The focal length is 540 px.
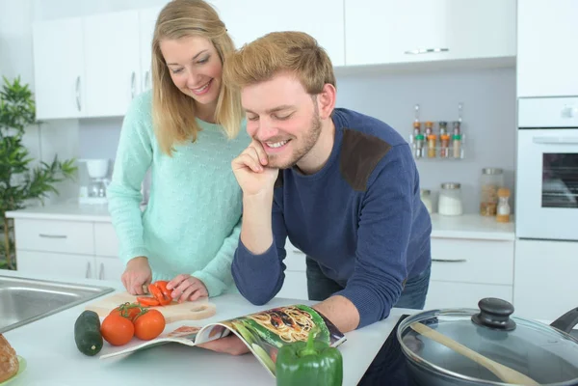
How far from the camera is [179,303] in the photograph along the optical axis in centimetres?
128

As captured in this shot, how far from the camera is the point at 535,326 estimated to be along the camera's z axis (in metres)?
0.83

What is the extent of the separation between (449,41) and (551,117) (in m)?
0.59

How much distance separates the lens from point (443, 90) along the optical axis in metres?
2.97

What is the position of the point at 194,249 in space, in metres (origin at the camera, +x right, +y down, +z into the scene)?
(-0.28, 0.16, 1.57)

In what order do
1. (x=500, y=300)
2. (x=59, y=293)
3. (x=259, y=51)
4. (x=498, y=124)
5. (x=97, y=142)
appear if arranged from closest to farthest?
(x=500, y=300) < (x=259, y=51) < (x=59, y=293) < (x=498, y=124) < (x=97, y=142)

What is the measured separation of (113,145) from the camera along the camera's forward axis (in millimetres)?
3713

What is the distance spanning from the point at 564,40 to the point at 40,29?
2.99 meters

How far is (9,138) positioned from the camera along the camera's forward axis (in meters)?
3.36

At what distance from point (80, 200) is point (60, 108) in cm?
61

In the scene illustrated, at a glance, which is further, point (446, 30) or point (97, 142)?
point (97, 142)

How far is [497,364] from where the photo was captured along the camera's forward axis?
29.0 inches

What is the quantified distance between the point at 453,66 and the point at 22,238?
2.73 meters

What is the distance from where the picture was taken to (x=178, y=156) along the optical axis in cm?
153

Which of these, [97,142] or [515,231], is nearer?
[515,231]

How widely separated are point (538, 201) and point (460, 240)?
1.22 feet

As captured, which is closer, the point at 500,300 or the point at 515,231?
the point at 500,300

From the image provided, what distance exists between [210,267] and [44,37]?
2.67 metres

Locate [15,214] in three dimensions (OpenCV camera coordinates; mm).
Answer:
(-1681, 133, 3322)

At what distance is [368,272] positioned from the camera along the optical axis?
3.68 feet

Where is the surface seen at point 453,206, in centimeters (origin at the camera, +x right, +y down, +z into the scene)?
(87, 7, 285)

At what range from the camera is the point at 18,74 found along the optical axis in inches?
148

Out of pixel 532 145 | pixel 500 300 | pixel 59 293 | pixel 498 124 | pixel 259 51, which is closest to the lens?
pixel 500 300
